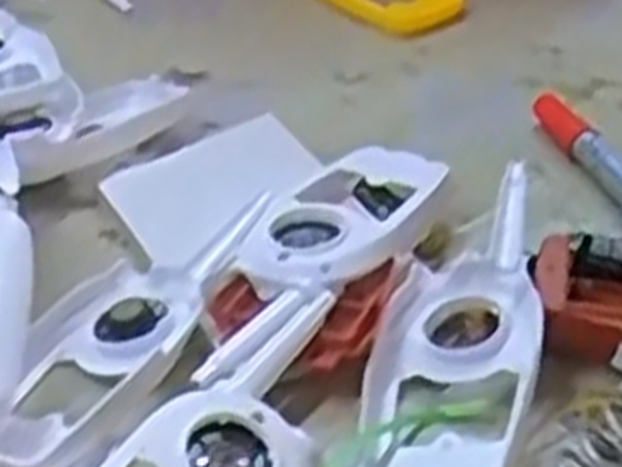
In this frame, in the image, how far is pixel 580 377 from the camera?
492 mm

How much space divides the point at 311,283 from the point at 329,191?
7.2cm

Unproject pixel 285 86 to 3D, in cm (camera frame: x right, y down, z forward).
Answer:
(-1.3, -7.5, 68.3)

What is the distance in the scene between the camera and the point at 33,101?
0.595 metres

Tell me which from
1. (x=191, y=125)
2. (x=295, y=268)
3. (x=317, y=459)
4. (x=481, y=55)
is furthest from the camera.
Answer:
(x=481, y=55)

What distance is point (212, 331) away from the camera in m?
0.500

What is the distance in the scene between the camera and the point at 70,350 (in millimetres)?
503

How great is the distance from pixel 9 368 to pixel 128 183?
15.5 cm

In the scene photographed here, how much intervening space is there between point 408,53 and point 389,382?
0.271 m

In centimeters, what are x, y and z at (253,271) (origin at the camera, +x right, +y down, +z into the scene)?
(-2.2, 1.5, 51.1)

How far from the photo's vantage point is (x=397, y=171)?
567mm

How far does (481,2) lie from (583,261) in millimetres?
281

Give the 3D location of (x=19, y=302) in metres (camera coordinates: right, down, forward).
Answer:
(-0.101, 0.024, 0.464)

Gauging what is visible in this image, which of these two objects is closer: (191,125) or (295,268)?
(295,268)

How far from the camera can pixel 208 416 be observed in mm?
439

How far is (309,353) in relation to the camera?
1.606ft

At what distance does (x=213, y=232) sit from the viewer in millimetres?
540

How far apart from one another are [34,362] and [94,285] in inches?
1.47

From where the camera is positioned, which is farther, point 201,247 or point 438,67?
point 438,67

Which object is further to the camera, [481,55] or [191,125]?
[481,55]

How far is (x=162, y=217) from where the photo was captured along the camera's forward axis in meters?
0.561

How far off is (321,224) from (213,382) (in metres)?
0.097

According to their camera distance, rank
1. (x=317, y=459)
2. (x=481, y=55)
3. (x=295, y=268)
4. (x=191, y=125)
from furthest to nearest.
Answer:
(x=481, y=55) → (x=191, y=125) → (x=295, y=268) → (x=317, y=459)
